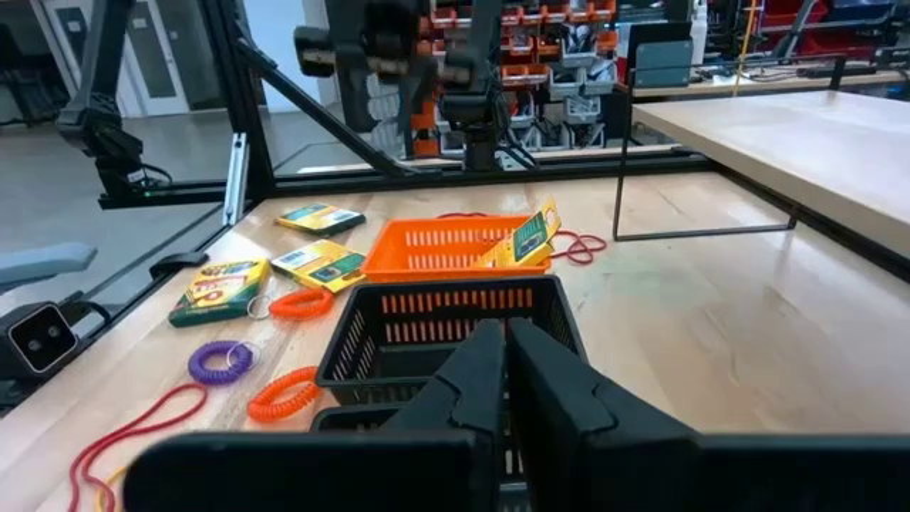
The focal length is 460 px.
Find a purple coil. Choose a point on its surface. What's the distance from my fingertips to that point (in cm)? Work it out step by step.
Where the fingertips would meet: pixel (498, 340), depth ≈ 10.9 cm
Purple coil: pixel (213, 377), depth ≈ 34.9 cm
Ahead = object depth − fingertip depth = 34.9 − 10.9 = 24.0 cm
Right of the fingertips ≈ -19.4 cm
Down from the fingertips ≈ 7.0 cm
Straight-line distance = √(ahead² + right² + down²) = √(24.0² + (-19.4)² + 7.0²) = 31.6 cm
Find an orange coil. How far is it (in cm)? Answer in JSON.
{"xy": [266, 411], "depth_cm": 30.9}
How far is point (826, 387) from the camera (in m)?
0.303
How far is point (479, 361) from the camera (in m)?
0.081
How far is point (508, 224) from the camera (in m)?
0.454
